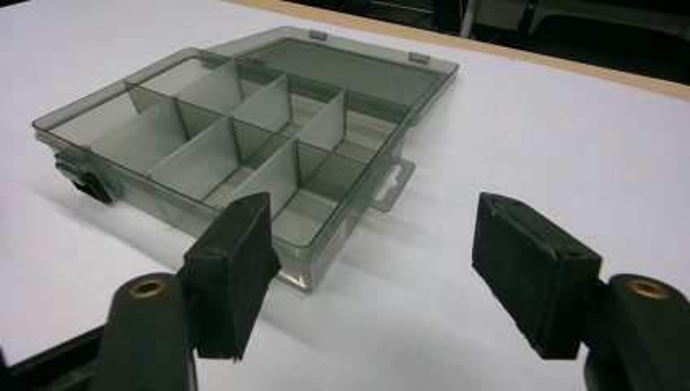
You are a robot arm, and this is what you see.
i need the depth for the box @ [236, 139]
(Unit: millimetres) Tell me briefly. Around 227 millimetres.
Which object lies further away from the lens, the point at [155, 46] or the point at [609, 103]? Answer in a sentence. The point at [155, 46] is the farther one.
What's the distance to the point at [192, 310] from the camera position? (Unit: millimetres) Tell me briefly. About 66 millimetres.
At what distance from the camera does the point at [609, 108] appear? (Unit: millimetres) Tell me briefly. 308 millimetres from the camera.
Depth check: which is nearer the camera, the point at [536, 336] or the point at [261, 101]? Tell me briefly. Should be the point at [536, 336].
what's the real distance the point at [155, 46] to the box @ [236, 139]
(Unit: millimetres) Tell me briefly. Looks like 245 millimetres.
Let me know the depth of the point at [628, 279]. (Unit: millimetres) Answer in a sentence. It's about 64 millimetres away.
